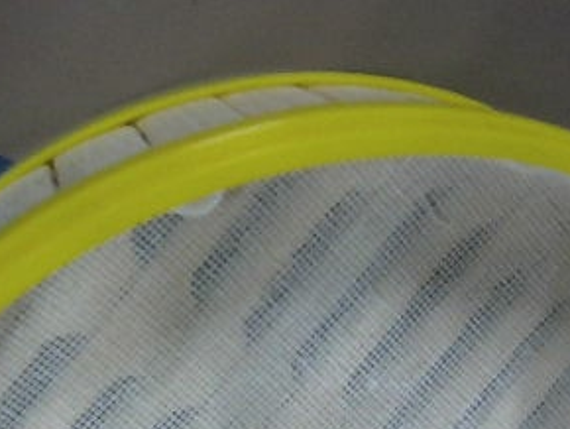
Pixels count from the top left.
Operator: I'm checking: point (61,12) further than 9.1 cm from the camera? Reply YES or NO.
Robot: YES.
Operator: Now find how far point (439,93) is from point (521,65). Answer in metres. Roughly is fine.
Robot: The distance is about 0.02 m.
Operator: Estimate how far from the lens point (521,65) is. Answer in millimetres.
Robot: Somewhere near 222 mm.
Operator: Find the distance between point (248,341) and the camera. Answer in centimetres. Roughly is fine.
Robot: Maybe 19 cm.
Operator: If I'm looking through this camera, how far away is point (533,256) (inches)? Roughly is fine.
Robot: The camera is 8 in from point (533,256).
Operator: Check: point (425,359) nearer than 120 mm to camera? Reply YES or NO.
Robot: NO.
